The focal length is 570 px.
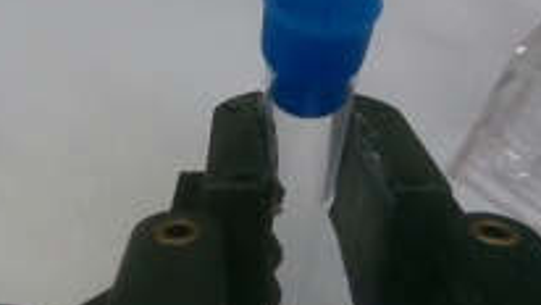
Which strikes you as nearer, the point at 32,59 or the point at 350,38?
the point at 350,38

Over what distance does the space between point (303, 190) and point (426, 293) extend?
0.87 inches

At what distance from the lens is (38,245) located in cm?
21.0

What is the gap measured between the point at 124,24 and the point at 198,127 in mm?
75

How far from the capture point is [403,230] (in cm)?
7.7

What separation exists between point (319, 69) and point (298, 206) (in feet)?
0.096

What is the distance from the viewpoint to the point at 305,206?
9.0 centimetres

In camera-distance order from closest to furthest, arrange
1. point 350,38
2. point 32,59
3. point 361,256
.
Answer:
point 350,38, point 361,256, point 32,59

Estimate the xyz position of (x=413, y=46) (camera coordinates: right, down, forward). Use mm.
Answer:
(70, -53, 283)

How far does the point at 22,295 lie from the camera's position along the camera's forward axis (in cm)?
19.9

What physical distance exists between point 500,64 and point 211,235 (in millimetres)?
246

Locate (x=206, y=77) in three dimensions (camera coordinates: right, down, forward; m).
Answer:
(-0.030, -0.035, 0.263)

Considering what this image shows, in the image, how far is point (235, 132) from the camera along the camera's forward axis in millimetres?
87

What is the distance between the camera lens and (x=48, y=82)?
25.5cm

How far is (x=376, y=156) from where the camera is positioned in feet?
0.273

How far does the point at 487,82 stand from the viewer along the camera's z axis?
0.892 feet

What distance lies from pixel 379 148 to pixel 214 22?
0.702ft

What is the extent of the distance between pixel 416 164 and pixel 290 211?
0.021 m

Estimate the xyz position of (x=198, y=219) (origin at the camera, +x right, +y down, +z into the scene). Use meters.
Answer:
(-0.009, 0.008, 0.073)

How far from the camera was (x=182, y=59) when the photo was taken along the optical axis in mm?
268

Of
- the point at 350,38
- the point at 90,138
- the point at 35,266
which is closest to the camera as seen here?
the point at 350,38

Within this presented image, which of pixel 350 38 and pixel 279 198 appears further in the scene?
pixel 279 198

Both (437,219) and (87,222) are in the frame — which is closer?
(437,219)
